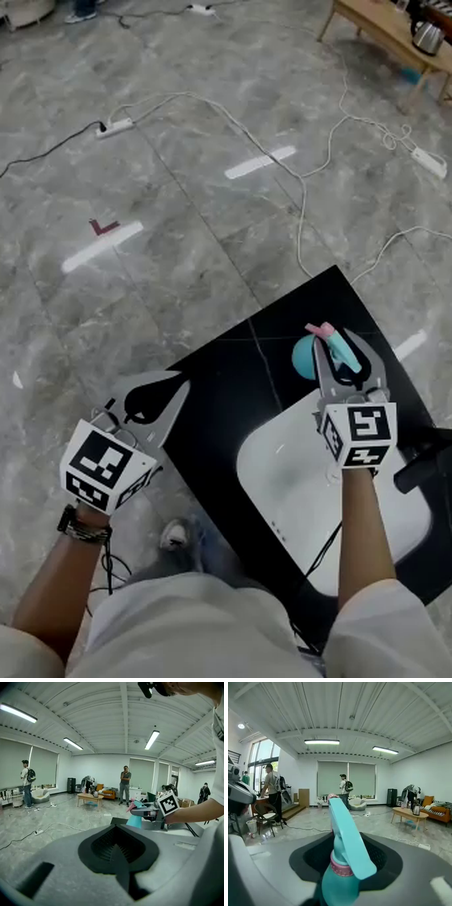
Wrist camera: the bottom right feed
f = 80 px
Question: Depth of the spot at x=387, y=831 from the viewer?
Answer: Close to 1.55 m.

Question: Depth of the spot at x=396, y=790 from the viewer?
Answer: Close to 3.78 m.

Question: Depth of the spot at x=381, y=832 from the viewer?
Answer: Close to 1.53 m.

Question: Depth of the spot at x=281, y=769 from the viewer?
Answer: Close to 4.01 m.

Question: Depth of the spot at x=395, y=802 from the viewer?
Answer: Close to 3.78 m.

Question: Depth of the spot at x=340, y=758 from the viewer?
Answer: Close to 4.24 m.

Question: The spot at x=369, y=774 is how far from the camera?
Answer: 4.46 m.

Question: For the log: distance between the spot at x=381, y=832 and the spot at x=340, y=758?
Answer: I'd say 4.11 m.

